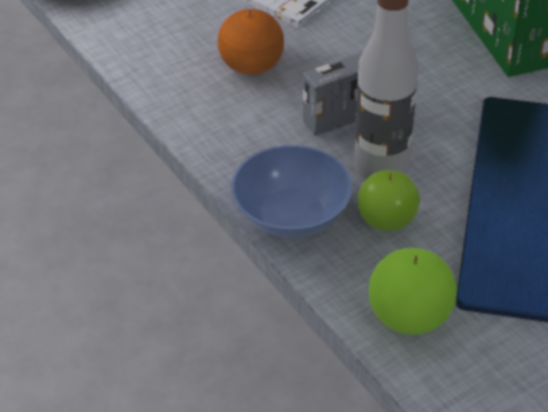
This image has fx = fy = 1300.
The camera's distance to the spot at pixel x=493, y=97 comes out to 1.46 m.
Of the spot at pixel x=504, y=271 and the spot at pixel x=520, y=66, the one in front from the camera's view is the spot at pixel x=504, y=271.
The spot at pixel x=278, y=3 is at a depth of 1.60 m.
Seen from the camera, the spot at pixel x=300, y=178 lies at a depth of 1.37 m.
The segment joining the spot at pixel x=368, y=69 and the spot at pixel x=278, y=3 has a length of 0.34 m.
